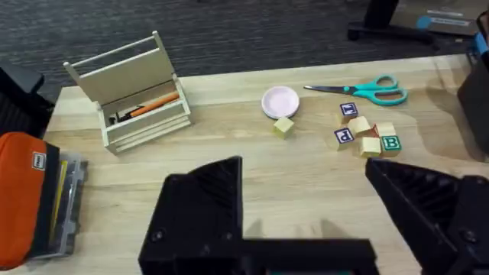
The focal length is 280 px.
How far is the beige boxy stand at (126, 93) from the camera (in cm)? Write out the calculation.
Physical span ≈ 18.5 cm
Edges: (96, 105), (175, 74)
Span in the image = √((175 − 96)² + (105 − 74)²) = 85 px
Distance from the camera = focal length × physical span ÷ span in the image = 280 × 18.5 ÷ 85 = 60.9 cm
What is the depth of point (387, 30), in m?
1.784
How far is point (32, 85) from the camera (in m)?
0.924
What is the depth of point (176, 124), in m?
0.616
